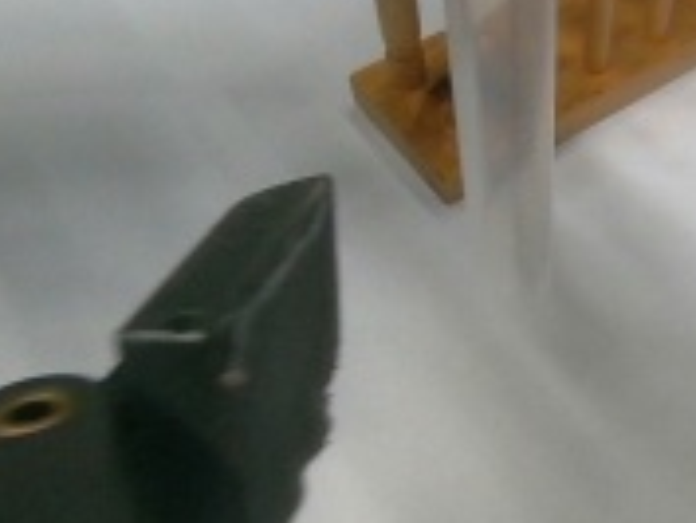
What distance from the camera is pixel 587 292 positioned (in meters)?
0.265

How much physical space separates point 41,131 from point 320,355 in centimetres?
29.6

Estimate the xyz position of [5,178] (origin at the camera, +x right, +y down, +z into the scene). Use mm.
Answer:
(-125, -32, 346)

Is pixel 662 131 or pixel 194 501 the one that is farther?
pixel 662 131

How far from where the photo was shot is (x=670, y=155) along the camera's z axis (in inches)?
11.47

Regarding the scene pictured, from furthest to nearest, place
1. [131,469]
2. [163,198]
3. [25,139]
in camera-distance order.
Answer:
1. [25,139]
2. [163,198]
3. [131,469]

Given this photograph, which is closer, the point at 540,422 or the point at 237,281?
the point at 237,281

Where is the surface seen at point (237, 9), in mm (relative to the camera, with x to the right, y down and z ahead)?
(-47, -112, 388)

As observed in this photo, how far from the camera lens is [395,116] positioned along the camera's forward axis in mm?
307

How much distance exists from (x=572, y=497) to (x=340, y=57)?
206 millimetres

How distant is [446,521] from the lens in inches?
9.12

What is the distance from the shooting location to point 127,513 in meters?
0.060

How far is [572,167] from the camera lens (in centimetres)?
29.7

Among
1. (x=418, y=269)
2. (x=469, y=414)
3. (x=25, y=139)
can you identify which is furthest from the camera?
(x=25, y=139)

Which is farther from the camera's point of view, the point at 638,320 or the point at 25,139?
the point at 25,139

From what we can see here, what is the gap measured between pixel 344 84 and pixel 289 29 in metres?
0.047

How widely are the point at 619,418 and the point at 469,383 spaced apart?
4.5cm

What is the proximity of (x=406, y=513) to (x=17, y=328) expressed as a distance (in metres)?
0.144

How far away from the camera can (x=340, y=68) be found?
35.1 centimetres

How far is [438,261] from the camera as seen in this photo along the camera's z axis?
0.283 m

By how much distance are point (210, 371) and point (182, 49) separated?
32.6 centimetres

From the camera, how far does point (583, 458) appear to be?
0.233 metres

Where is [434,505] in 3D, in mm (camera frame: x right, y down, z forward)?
(24, 65, 235)
